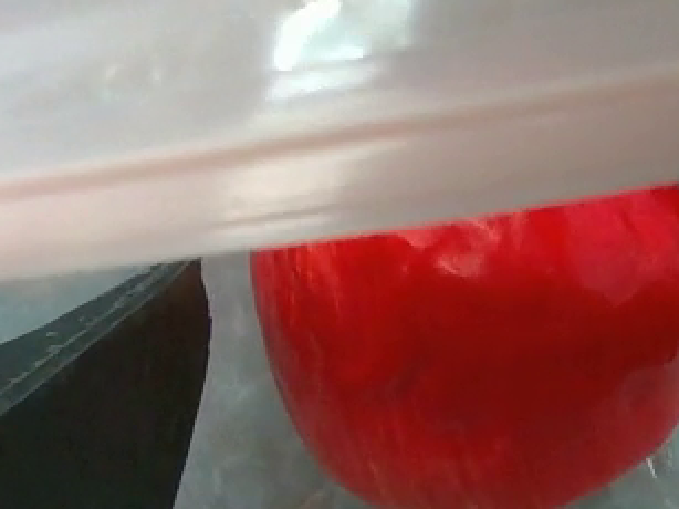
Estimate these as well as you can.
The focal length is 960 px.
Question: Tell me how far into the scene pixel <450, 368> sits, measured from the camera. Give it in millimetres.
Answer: 140 millimetres

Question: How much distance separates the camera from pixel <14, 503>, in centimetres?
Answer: 9.6 centimetres

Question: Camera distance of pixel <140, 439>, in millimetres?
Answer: 127 millimetres

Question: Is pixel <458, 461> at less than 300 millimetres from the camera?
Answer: yes

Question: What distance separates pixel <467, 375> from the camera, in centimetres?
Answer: 13.9 centimetres

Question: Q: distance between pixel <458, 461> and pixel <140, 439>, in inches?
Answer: 1.8 inches

